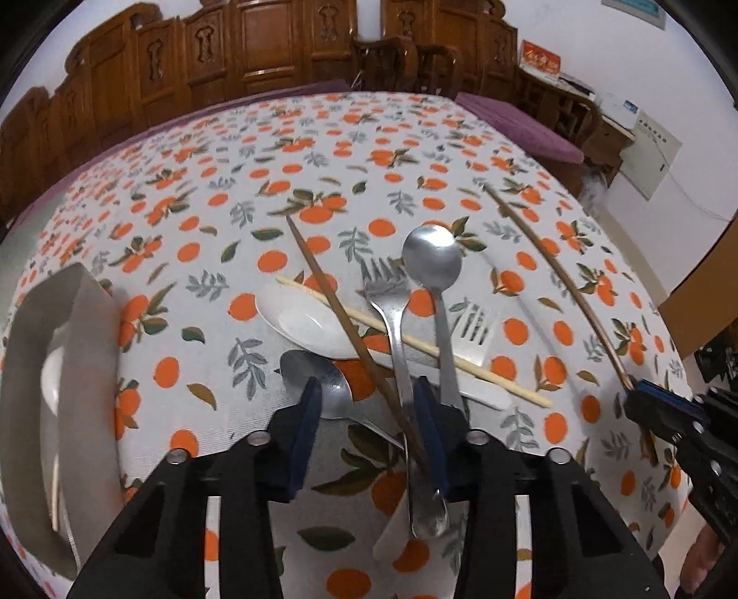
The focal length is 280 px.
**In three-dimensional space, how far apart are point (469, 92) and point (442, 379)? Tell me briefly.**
Close to 54.9 inches.

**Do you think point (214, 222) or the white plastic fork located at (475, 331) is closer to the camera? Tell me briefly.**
That's the white plastic fork located at (475, 331).

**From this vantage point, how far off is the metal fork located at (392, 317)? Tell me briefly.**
Estimated at 6.2 inches.

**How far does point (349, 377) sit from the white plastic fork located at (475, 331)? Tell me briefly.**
Roughly 3.1 inches.

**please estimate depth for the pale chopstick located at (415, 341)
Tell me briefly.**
Somewhere near 6.3 inches.

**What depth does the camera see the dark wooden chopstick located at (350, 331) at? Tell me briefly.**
Its depth is about 6.3 inches.

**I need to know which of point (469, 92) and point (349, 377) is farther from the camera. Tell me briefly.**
It would be point (469, 92).

